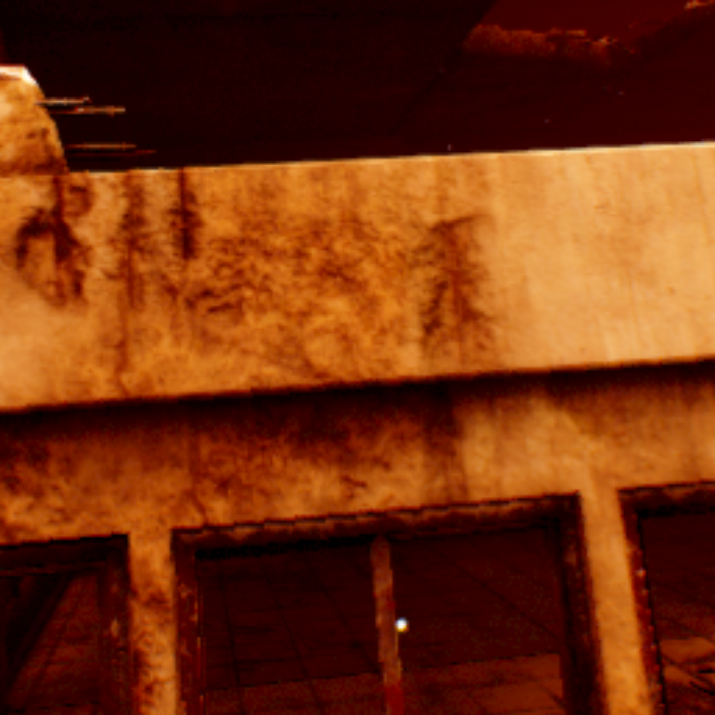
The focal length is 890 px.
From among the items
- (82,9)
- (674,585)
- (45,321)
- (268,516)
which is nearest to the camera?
(45,321)

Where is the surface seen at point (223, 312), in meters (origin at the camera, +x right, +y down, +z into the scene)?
(-0.40, -0.14, 2.66)

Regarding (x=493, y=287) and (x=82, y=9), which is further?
(x=82, y=9)

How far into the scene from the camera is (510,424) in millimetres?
2944

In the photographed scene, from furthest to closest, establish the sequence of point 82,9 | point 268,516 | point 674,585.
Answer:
point 674,585 > point 82,9 > point 268,516

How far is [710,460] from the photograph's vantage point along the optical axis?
306 centimetres

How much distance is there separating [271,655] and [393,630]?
5.80m

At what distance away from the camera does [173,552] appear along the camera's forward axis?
276 cm

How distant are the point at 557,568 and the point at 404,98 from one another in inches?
350

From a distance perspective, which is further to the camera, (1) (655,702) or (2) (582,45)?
(2) (582,45)

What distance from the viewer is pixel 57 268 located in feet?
8.42

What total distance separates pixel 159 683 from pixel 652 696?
1.49 metres

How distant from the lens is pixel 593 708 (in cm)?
304

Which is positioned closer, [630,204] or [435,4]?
[630,204]

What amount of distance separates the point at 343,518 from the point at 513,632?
20.6 feet

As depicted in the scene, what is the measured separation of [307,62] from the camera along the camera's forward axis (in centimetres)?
924

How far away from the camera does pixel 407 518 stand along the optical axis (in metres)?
2.94

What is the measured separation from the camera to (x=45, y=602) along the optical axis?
10.4 m

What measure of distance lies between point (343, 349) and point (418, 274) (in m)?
0.33

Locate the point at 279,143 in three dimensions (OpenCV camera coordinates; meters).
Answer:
(-1.15, -3.15, 12.65)

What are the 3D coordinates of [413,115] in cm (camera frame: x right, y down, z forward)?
(75, -333, 1188)

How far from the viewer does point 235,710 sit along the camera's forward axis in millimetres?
7176

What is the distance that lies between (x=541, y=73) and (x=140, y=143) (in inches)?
216
